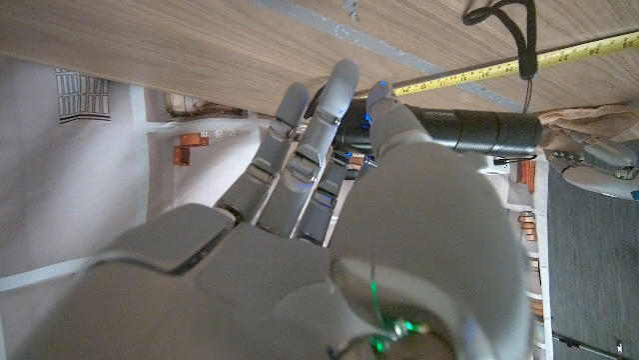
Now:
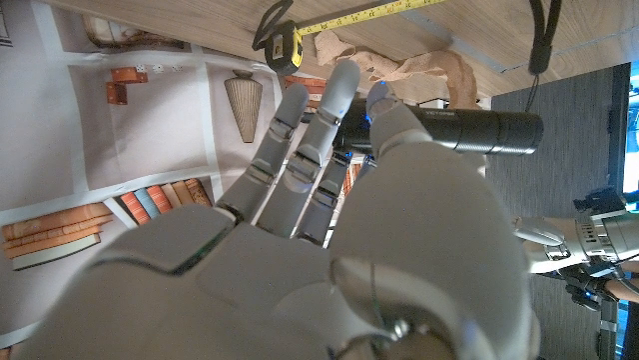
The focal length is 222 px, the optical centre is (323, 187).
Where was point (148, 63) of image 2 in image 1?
[210, 129]
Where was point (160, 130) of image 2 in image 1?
[213, 188]
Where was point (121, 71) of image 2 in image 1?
[188, 136]
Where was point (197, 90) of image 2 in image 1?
[248, 151]
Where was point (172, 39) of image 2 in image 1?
[233, 108]
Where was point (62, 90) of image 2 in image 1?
[139, 153]
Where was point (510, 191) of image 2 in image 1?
[580, 253]
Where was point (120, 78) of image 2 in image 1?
[186, 142]
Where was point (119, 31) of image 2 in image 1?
[191, 103]
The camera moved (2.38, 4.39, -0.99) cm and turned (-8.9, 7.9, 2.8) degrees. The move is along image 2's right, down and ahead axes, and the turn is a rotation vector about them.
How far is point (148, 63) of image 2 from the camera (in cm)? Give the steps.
Match in image 1: (210, 129)
Lens distortion: small, but non-square pixels can throw off triangulation
Depth ≈ 38.1 cm
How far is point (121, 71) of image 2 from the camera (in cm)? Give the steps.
Match in image 1: (188, 136)
Lens distortion: small, but non-square pixels can throw off triangulation
Depth ≈ 36.6 cm
